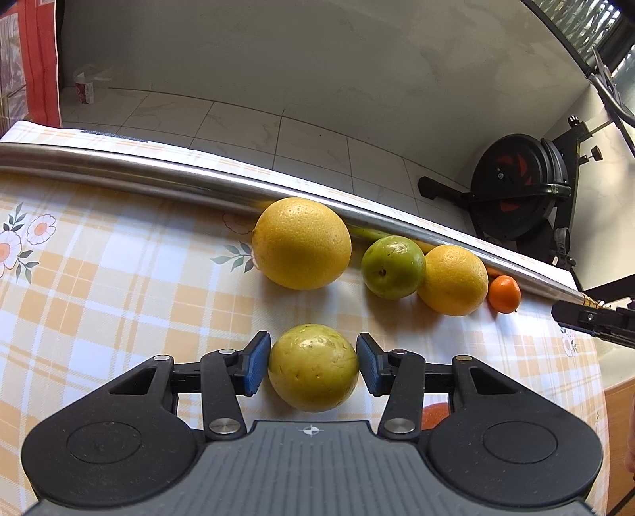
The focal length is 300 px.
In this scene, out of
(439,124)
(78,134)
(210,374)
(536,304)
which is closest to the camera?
(210,374)

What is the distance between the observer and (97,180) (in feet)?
0.55

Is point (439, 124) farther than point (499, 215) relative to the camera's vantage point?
Yes

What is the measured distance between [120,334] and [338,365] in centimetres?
12.3

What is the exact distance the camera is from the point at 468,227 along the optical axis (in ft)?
4.04

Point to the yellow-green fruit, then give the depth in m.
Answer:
(314, 367), 0.120 m

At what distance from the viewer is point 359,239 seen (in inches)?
9.11

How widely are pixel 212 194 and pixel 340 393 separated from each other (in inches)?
5.94

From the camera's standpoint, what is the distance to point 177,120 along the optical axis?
0.94m

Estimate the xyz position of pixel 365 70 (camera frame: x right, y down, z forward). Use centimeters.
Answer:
(20.5, -76.5, 95.1)

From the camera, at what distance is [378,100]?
1065mm

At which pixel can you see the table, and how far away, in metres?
(119, 278), 0.156 metres

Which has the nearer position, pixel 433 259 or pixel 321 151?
pixel 433 259

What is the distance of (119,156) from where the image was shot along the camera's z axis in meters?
0.17

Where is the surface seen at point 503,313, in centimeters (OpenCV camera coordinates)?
(20.0, 4.7, 26.2)

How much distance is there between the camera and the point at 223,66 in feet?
3.05

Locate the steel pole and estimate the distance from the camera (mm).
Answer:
(159, 176), 180 mm

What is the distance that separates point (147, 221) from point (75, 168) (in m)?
0.08

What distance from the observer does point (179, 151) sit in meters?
0.24

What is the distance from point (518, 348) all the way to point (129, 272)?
0.36 meters
